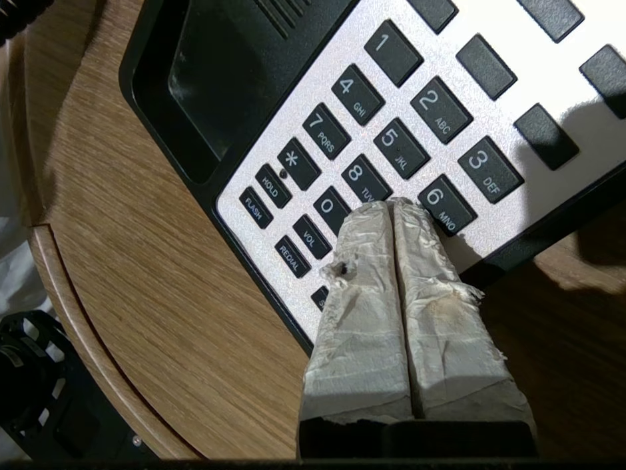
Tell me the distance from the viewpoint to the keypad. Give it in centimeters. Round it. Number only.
11
